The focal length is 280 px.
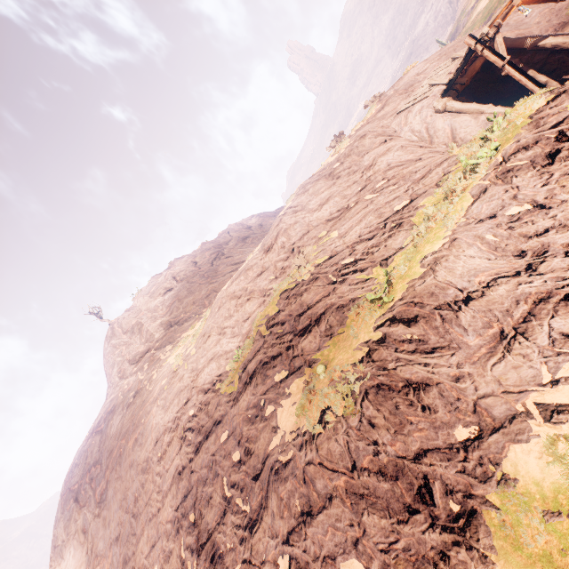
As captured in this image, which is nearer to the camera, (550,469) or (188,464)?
(550,469)

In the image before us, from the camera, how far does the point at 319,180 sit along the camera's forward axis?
15.0 meters

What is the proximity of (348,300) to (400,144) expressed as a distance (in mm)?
8617

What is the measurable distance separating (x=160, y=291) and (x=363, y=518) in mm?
33987

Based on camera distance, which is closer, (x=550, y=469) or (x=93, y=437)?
(x=550, y=469)

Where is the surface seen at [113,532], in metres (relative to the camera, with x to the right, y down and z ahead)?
(-9.11, 13.23, 15.15)

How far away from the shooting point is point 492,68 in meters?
14.1

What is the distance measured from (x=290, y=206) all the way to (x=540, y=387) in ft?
42.4

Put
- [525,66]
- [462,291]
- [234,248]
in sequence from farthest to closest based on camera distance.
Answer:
[234,248]
[525,66]
[462,291]

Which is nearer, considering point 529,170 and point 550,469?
point 550,469

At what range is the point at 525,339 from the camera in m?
4.37

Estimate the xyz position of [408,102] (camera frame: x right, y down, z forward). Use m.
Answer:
(6.11, -8.96, 14.02)

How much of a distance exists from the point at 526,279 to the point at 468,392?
2147 millimetres

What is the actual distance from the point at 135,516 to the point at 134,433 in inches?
196

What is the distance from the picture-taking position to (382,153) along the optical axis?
42.0ft

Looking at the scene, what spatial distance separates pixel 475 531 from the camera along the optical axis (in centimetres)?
361

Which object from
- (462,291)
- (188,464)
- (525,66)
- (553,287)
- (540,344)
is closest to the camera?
(540,344)

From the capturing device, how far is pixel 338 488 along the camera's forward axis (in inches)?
190

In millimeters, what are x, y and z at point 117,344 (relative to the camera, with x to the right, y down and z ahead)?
(-18787, 6763, 32062)

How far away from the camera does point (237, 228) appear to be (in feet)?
149

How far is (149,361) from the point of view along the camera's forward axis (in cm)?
2489

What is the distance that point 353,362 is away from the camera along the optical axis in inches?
235

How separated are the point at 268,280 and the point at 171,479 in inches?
355
